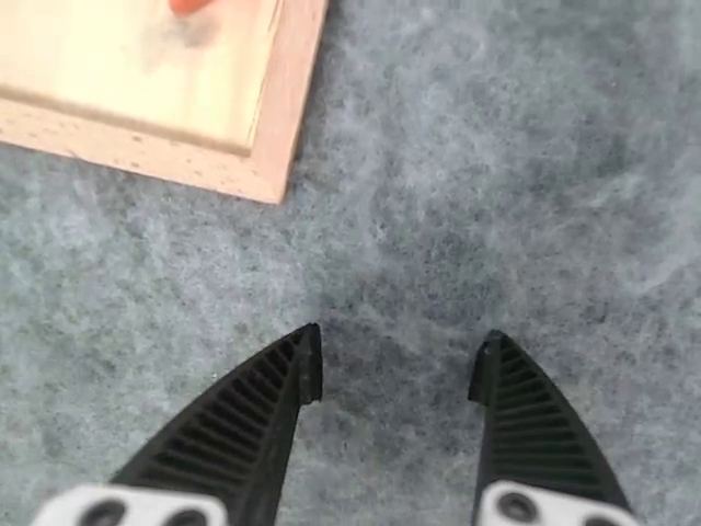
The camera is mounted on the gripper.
[request] From where this photo was taken, how far away is the spot at x=640, y=33? Say it as you would aloud.
[reply] Thirteen centimetres
[request] From where this photo was taken, how far away is the spot at x=441, y=101? Say it as you would aloud.
[reply] Thirteen centimetres
[request] From where this photo was taken, how far away is the spot at x=513, y=94? Say it as you would aloud.
[reply] Thirteen centimetres
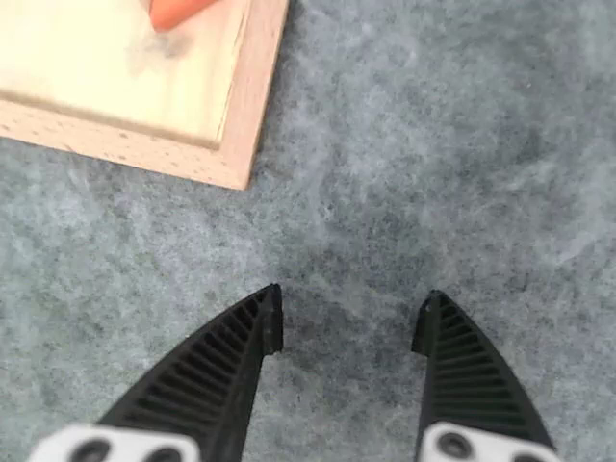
[request] From where this photo was taken, how far away is the spot at x=272, y=27? Say it as you would aloud.
[reply] Twelve centimetres
[request] From where this photo was taken, how far away is the spot at x=575, y=109? Say it as you would aloud.
[reply] Fourteen centimetres
[request] From where this photo was taken, how far away is the spot at x=473, y=31? Say it as you would aloud.
[reply] Thirteen centimetres
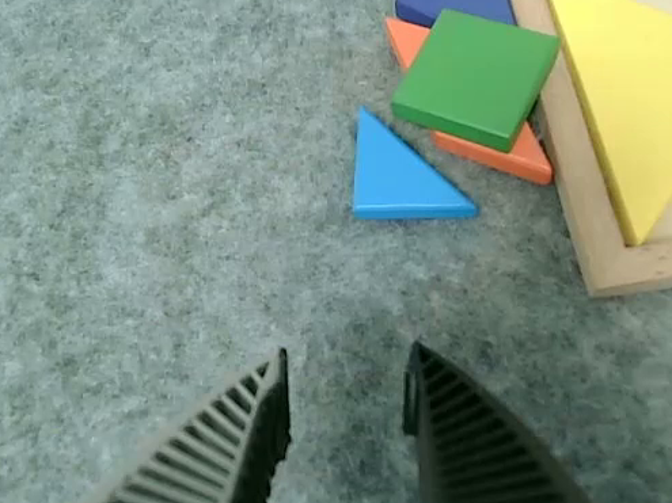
[request] From where this photo was taken, how far away is the spot at x=621, y=107? Say it as you would aloud.
[reply] Fifteen centimetres
[request] From where this photo was taken, how far away is the spot at x=215, y=185? Say it as you would aloud.
[reply] Seventeen centimetres
[request] From where this photo was taken, how far away is the spot at x=502, y=218? Say it as you would aloud.
[reply] Sixteen centimetres
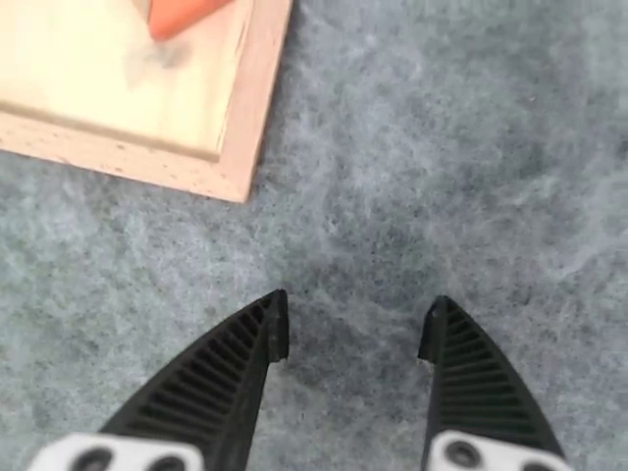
[request] From where this photo was taken, how far away is the spot at x=85, y=322? Say it as you would aloud.
[reply] Thirteen centimetres
[request] From where this photo was taken, how far away is the spot at x=534, y=290? Say it as you would aloud.
[reply] Fourteen centimetres
[request] From where this photo was taken, how far away is the spot at x=511, y=93? Say it as you would aloud.
[reply] Fourteen centimetres
